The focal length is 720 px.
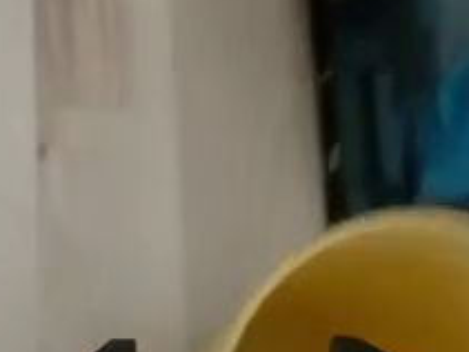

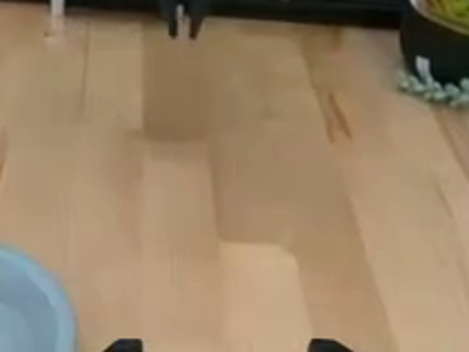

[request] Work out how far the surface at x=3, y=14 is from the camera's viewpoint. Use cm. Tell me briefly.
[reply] Maybe 65.6 cm.
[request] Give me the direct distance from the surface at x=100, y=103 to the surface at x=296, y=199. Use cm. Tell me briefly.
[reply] Best guess: 17.4 cm.
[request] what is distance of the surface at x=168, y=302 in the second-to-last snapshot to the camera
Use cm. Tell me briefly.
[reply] Estimated at 24.0 cm.
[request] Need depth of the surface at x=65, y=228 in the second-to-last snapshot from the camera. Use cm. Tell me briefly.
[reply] Approximately 23.7 cm.
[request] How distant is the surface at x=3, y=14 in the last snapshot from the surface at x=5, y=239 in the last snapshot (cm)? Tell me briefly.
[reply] approx 30.2 cm
